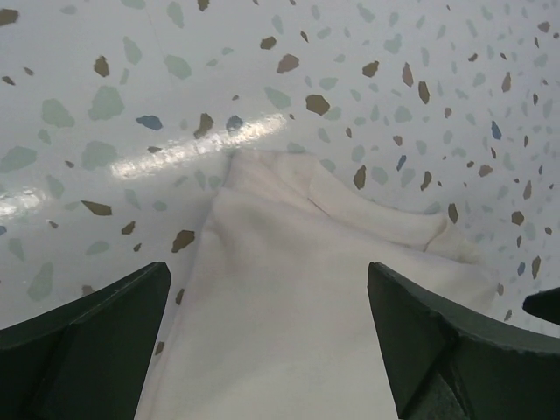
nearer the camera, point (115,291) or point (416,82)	point (115,291)
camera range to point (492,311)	362 millimeters
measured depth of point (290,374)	263 millimeters
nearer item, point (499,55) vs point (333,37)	point (333,37)
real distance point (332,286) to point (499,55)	297 millimeters
